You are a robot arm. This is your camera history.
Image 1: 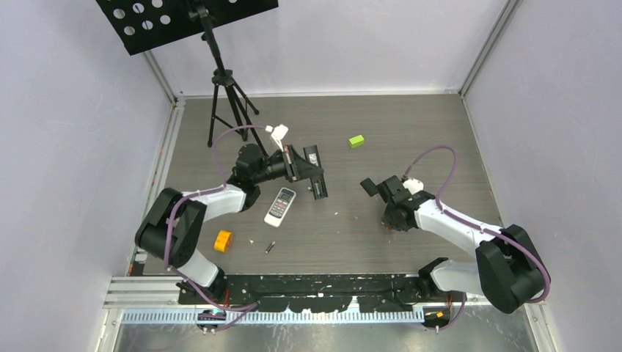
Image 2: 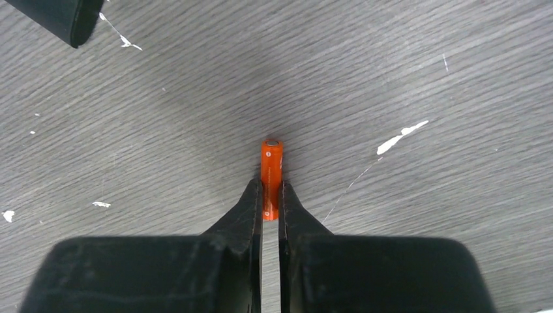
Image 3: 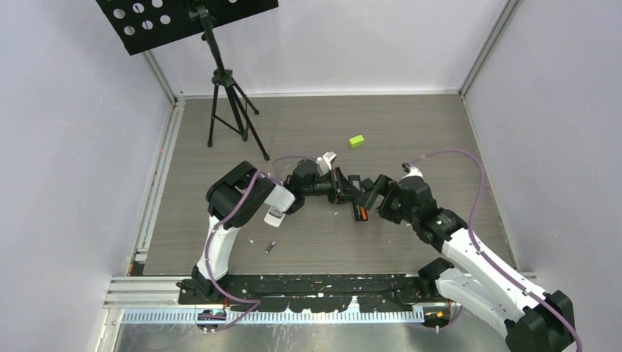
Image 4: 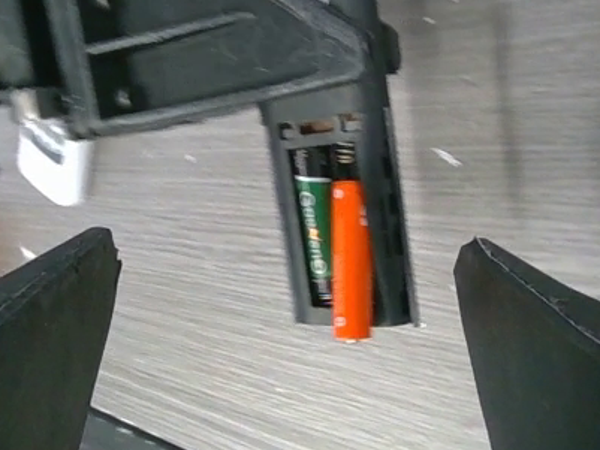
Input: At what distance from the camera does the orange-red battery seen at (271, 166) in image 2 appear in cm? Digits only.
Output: 13.5
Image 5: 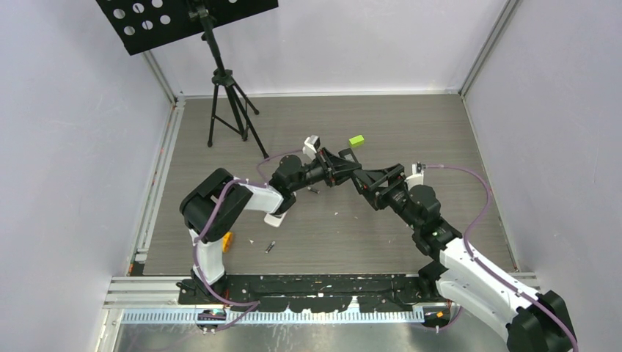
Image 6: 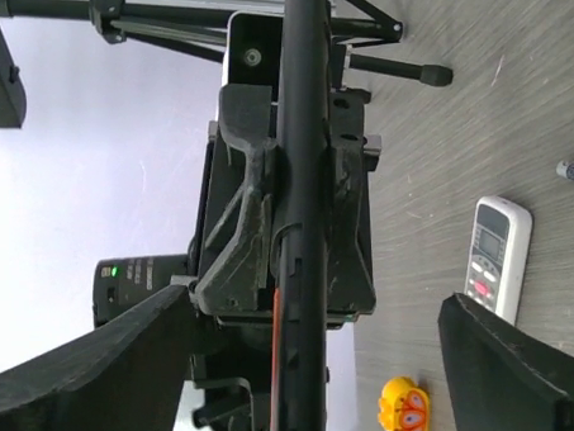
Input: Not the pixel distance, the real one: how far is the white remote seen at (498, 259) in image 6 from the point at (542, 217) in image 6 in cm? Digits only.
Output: 4.4
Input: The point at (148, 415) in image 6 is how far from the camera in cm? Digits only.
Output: 11.5
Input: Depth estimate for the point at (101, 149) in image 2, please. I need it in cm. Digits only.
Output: 14.8
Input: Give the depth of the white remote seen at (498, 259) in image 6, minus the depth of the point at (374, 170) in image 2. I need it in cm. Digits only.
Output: 23.3
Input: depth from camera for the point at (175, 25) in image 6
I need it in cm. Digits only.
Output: 51.9
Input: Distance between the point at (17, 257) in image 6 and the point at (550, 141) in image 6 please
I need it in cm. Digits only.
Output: 73.4
